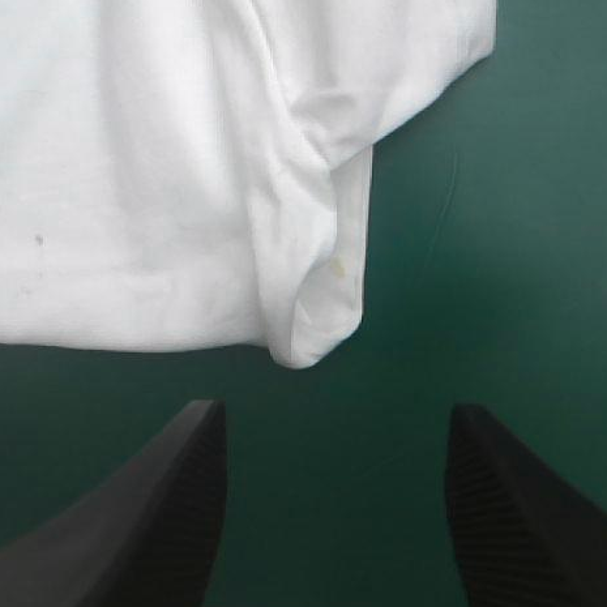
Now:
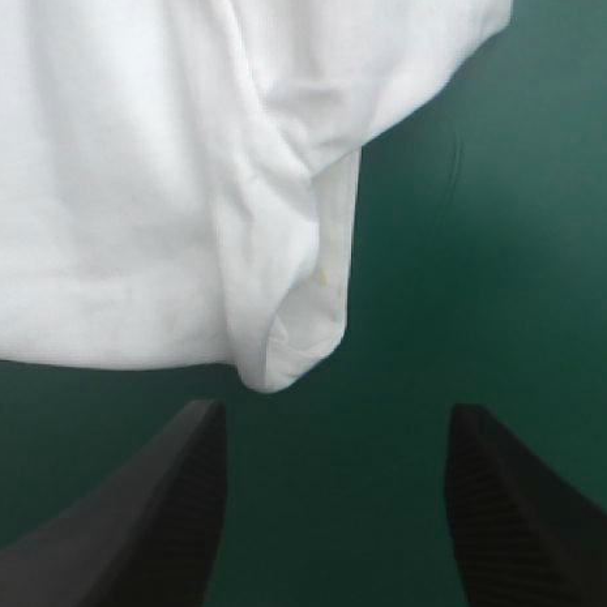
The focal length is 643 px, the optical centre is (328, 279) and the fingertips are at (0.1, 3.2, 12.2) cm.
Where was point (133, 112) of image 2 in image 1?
[182, 127]
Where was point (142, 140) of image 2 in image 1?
[189, 150]
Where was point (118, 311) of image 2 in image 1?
[164, 300]
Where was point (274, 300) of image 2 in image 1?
[300, 273]
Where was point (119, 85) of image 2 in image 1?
[171, 105]
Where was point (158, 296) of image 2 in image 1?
[199, 286]
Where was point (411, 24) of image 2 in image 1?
[410, 44]
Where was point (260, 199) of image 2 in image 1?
[287, 189]
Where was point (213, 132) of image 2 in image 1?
[248, 137]
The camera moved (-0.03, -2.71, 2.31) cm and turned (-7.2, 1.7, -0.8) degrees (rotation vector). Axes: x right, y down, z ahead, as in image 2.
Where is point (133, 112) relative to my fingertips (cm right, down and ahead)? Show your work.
Match in image 1: (182, 127)
Lens distortion: small
Corrected for the turn = (182, 127) rotated by (7.2, -1.7, 0.8) degrees = (158, 35)
Parallax in y = 35 - 112 = -77 px
Pixels from centre = 35 - 279 = -244 px
Depth = (focal length · move down - pixels from centre · move ahead) / parallax = (643 · (-2.71) - (-244) · 2.31) / (-77) = (-1742.53 - (-563.64)) / (-77) = -1178.89 / (-77) = 15.3 cm
Right of the camera = (x - centre x) · depth / focal length = (133 - 328) · 15.3 / 643 = -4.6 cm
Down from the camera = (y - centre y) · depth / focal length = (112 - 279) · 15.3 / 643 = -4.0 cm
Offset = (right, down, depth) - fingertips = (-4.6, -4.0, 15.3) - (0.1, 3.2, 12.2) = (-4.7, -7.2, 3.1) cm
Between the fingers? no
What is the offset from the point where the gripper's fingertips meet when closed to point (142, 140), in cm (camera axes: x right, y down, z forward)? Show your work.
Match in image 1: (189, 150)
Lens distortion: small
Corrected for the turn = (189, 150) rotated by (7.2, -1.7, 0.8) degrees = (166, 60)
Parallax in y = 60 - 140 = -80 px
Pixels from centre = 60 - 279 = -219 px
Depth = (focal length · move down - pixels from centre · move ahead) / parallax = (643 · (-2.71) - (-219) · 2.31) / (-80) = (-1742.53 - (-505.89)) / (-80) = -1236.64 / (-80) = 15.5 cm
Right of the camera = (x - centre x) · depth / focal length = (142 - 328) · 15.5 / 643 = -4.5 cm
Down from the camera = (y - centre y) · depth / focal length = (140 - 279) · 15.5 / 643 = -3.4 cm
Offset = (right, down, depth) - fingertips = (-4.5, -3.4, 15.5) - (0.1, 3.2, 12.2) = (-4.6, -6.6, 3.3) cm
Between the fingers? no
